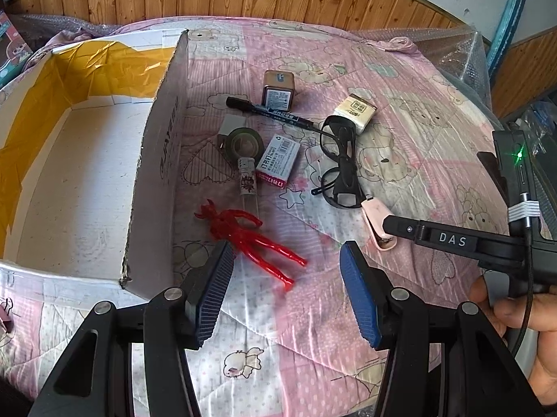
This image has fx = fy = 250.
With 12 o'clock as straight ahead, which is closer to the direction of the open cardboard box at (152,165) for a viewer in front of the camera looking back at it: 3 o'clock or 9 o'clock?
Answer: 3 o'clock
To list the pink stapler after the tape roll when naming things across the image from one edge to the other, which edge, left or right, do you begin at?
Answer: Left
Knock the tissue pack into the tape roll: which way does the tape roll go on camera, right or left?
Answer: Left
If the hand sits mid-frame, which side of it, left or right, has less room to spare because of the pink stapler?
Answer: Right
